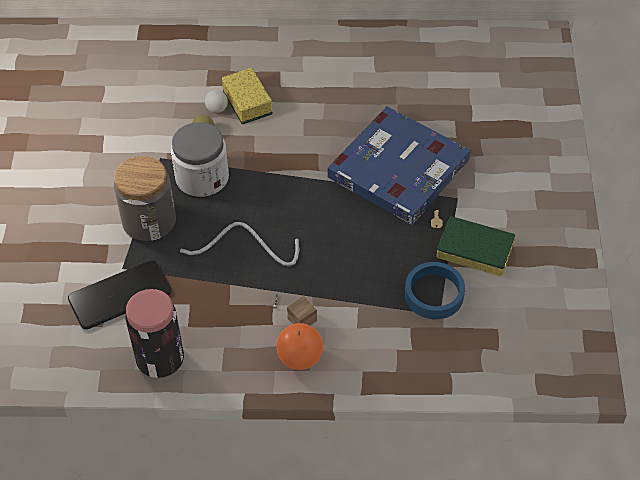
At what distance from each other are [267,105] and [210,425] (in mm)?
855

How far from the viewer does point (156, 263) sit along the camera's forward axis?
1.96 metres

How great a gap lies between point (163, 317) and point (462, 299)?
1.538ft

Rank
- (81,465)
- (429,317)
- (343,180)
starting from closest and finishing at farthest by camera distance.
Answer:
(429,317), (343,180), (81,465)

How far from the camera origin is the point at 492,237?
1959mm

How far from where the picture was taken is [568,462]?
8.613 feet

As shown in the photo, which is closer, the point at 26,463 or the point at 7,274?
the point at 7,274

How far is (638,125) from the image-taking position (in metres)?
3.20

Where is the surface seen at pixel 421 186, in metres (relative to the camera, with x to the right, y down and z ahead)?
(0.166, -0.088, 2.024)

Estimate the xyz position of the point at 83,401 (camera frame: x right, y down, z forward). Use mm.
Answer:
(-348, 238, 1819)

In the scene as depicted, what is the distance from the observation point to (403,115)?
2.12 metres

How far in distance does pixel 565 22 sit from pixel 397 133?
0.44m

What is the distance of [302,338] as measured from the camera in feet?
5.92

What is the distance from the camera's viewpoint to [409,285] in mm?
1908

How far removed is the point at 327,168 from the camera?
6.735 feet

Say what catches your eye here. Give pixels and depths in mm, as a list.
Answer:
- phone (115, 293): 1924 mm

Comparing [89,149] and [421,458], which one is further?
[421,458]

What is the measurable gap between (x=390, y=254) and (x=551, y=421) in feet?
1.21
